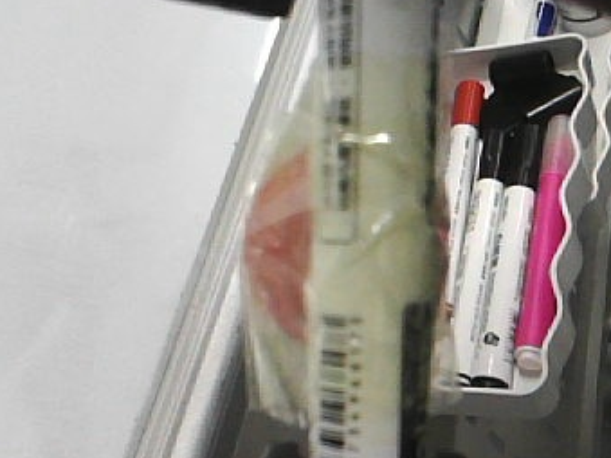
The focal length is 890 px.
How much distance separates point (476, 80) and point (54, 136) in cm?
29.0

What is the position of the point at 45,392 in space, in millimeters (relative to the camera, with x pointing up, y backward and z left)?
(-40, -223, 63)

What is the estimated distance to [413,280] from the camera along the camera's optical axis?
107 millimetres

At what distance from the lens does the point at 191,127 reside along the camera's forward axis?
0.864 feet

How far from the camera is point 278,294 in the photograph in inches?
4.80

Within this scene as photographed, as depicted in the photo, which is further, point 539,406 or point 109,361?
point 539,406

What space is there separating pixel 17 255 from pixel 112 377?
4.0cm

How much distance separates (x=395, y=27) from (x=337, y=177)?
1.8 centimetres

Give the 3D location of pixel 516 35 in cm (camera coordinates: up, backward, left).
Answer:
(12.1, -55.2, -13.1)

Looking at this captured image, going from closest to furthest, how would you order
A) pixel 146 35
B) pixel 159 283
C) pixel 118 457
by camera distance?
pixel 118 457 → pixel 159 283 → pixel 146 35

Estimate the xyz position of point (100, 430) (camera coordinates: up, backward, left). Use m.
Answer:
(-0.050, -0.222, 0.050)

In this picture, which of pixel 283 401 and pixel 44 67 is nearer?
pixel 283 401

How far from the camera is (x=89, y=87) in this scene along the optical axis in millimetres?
260

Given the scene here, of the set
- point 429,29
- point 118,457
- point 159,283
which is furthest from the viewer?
point 159,283

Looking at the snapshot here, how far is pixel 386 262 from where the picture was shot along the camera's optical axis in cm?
10.6

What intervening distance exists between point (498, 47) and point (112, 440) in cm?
33.1

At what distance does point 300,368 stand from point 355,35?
1.70 inches

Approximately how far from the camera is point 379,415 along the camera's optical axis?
0.349 feet

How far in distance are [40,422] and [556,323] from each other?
22.2 cm

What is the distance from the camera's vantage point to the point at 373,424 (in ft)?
0.349

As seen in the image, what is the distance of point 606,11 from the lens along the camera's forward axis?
12.6 cm

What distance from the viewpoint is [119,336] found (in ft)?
0.765

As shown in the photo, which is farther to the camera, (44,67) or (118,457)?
(44,67)
